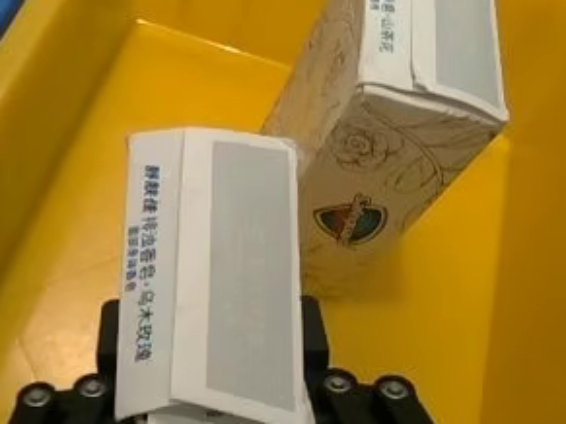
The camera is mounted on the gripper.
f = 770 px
What's the distance from my viewpoint to the point at (306, 98)? (Unit: m) 0.196
Depth reading at the yellow tray at (55, 125)? (Unit: m) 0.236
Tell me the distance from the camera to the point at (28, 203). (Unit: m) 0.234
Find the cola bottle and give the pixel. no cola bottle in this image
